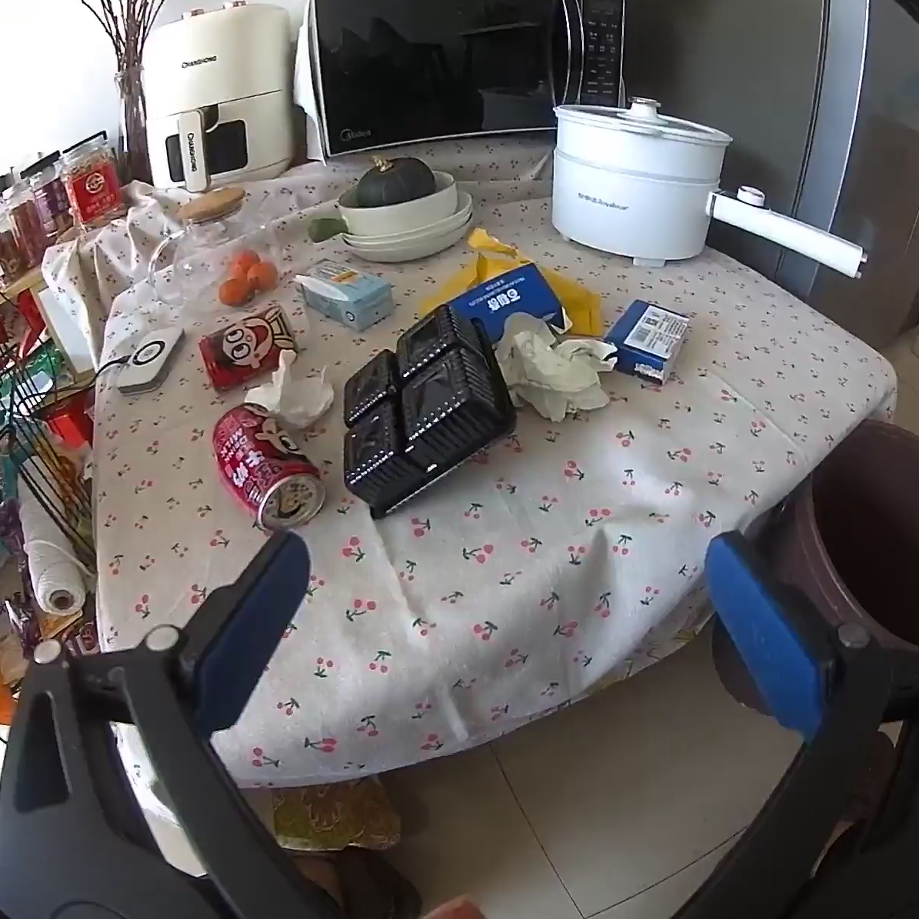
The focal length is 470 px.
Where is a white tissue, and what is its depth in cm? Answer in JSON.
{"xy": [554, 375], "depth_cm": 32.4}
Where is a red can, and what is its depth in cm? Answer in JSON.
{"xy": [263, 465], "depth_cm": 25.2}
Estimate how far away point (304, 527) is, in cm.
27.8
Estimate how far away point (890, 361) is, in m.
0.921
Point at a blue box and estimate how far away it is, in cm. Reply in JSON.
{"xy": [647, 337], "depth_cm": 38.2}
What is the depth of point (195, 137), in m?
0.441
